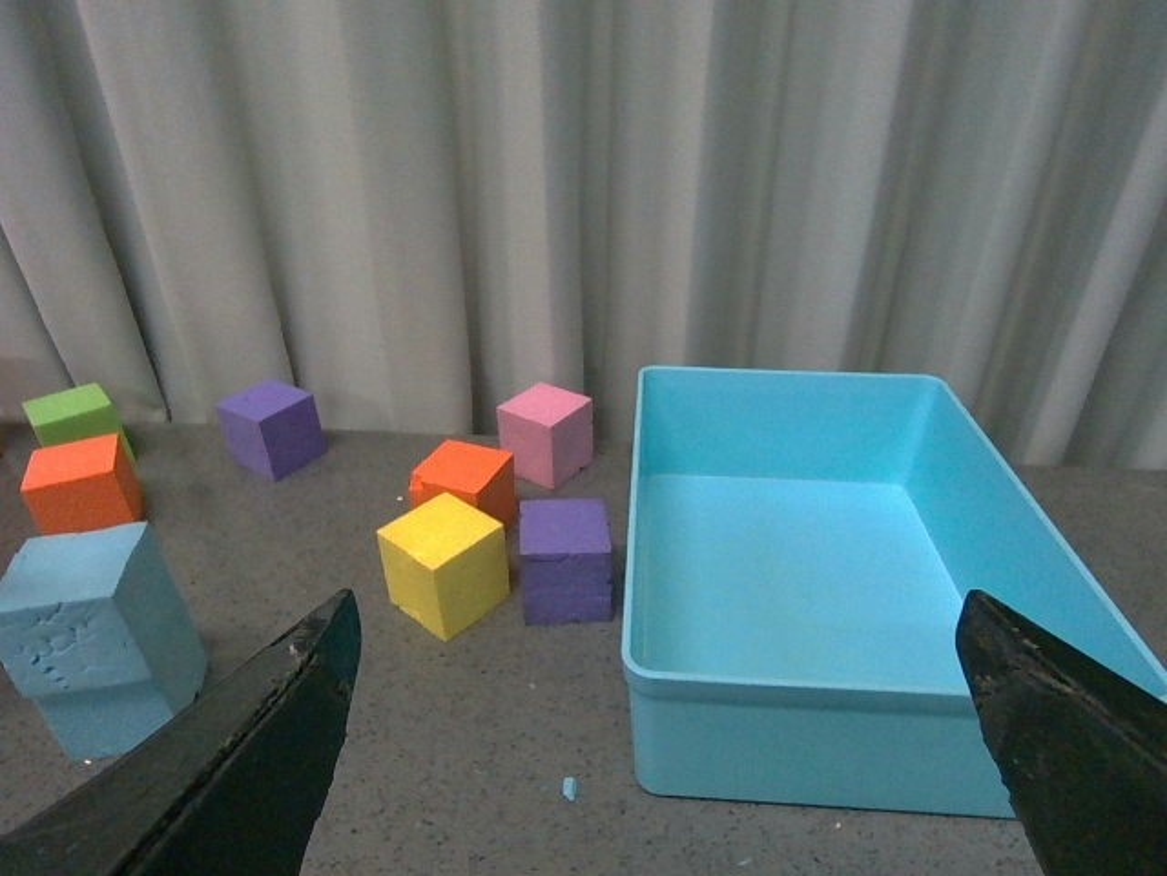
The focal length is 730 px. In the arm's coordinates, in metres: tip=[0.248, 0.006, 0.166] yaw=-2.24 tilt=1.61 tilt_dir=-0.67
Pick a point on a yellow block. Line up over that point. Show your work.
Yellow block: at (444, 552)
Spot straight below the gripper: below the picture
Offset right in the picture ≈ -0.101 m
Offset up in the picture ≈ 0.289 m
Picture right, in the arm's axes = (cos(yaw), sin(yaw)) = (cos(-2.24), sin(-2.24)) = (-0.620, -0.784)
Picture up, in the arm's axes = (-sin(yaw), cos(yaw)) = (0.784, -0.620)
Move = offset right * picture right + offset up * picture up = -0.101 * (-0.620, -0.784) + 0.289 * (0.784, -0.620) = (0.289, -0.100) m
Goal = tip + move = (0.248, 0.006) + (0.289, -0.100) = (0.537, -0.094) m
Length of the move = sqrt(0.289^2 + (-0.100)^2) = 0.306 m
Lined up to begin with (within 0.02 m)? 0.306 >= 0.02, so no
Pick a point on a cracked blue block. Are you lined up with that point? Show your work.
Cracked blue block: at (95, 619)
Spot straight below the gripper: below the picture
Offset right in the picture ≈ -0.250 m
Offset up in the picture ≈ 0.190 m
Picture right, in the arm's axes = (cos(yaw), sin(yaw)) = (cos(-2.24), sin(-2.24)) = (-0.620, -0.784)
Picture up, in the arm's axes = (-sin(yaw), cos(yaw)) = (0.784, -0.620)
Move = offset right * picture right + offset up * picture up = -0.250 * (-0.620, -0.784) + 0.190 * (0.784, -0.620) = (0.304, 0.078) m
Goal = tip + move = (0.248, 0.006) + (0.304, 0.078) = (0.552, 0.084) m
Length of the move = sqrt(0.304^2 + 0.078^2) = 0.314 m
Lined up (within 0.02 m)? 0.314 >= 0.02, so no
